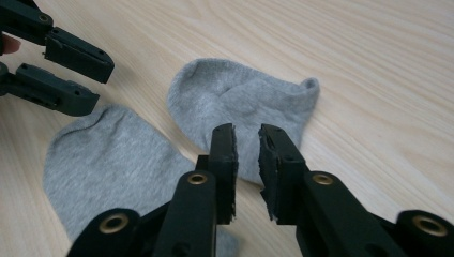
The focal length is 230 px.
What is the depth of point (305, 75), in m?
0.184
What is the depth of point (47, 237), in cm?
13.9
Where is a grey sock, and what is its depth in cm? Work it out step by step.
Pixel: (223, 93)
Edges: (170, 92), (301, 136)
Span in pixels = sqrt((301 - 170)^2 + (136 - 92)^2) = 138 px
True span ≈ 9.1 cm
Depth = focal length * true span / span in pixels = 230 * 9.1 / 138 = 15.2 cm
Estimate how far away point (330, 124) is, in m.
0.162
